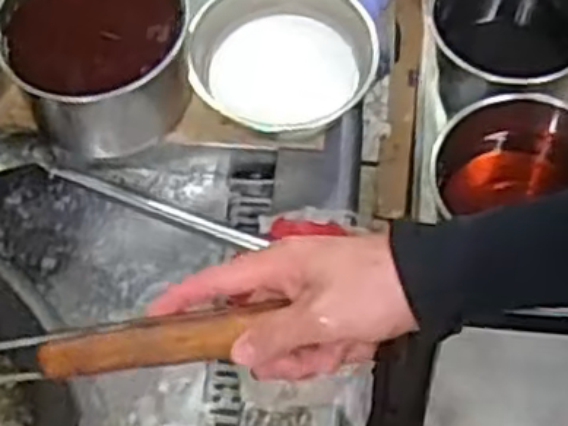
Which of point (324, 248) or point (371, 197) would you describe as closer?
point (324, 248)

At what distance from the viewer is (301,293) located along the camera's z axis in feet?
1.835

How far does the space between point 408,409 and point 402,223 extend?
0.971 m

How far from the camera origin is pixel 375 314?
545 millimetres

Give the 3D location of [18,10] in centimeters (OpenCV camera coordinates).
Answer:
(-22.7, -17.3, 80.1)

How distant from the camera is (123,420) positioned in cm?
83.9

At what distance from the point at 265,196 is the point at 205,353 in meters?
0.358

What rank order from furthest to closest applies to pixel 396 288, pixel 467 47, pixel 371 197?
1. pixel 371 197
2. pixel 467 47
3. pixel 396 288

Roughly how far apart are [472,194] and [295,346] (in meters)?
0.358

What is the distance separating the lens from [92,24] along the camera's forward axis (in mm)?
829

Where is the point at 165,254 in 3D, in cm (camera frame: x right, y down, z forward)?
(-11.2, 3.9, 91.2)

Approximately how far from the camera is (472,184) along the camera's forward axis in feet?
2.847

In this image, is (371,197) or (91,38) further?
(371,197)

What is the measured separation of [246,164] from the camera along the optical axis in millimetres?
926

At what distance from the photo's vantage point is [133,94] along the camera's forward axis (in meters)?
0.834

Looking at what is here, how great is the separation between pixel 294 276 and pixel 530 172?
1.255 ft

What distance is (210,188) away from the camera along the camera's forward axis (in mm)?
938

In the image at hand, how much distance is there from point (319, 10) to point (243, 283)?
15.35 inches

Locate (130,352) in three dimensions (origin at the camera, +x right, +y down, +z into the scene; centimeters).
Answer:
(-9.4, 8.5, 59.2)

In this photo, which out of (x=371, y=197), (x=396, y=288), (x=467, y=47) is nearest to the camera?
(x=396, y=288)

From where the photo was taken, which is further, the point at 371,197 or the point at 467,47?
the point at 371,197

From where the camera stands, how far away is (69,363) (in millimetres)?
600

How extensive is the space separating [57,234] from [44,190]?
0.160 feet
